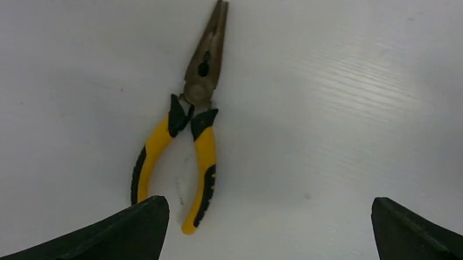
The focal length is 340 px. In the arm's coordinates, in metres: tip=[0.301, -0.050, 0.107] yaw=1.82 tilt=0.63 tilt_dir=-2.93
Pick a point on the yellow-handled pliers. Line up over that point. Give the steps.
Yellow-handled pliers: pixel (203, 71)
Spot straight below the gripper: (271, 152)
Error right in the picture ≈ -0.043 m
Error up in the picture ≈ 0.058 m
Picture right, in the arm's axes = (cos(yaw), sin(yaw)) = (cos(1.82), sin(1.82)) = (-0.247, 0.969)
Picture up, in the arm's axes = (-sin(yaw), cos(yaw)) = (-0.969, -0.247)
Move = error right * picture right + error up * picture up = -0.043 * (-0.247, 0.969) + 0.058 * (-0.969, -0.247) = (-0.046, -0.056) m
Goal = tip + move = (0.301, -0.050) + (-0.046, -0.056) = (0.255, -0.106) m
Length of the move = sqrt((-0.046)^2 + (-0.056)^2) = 0.072 m
Lined up already (within 0.02 m)? 0.072 >= 0.02, so no
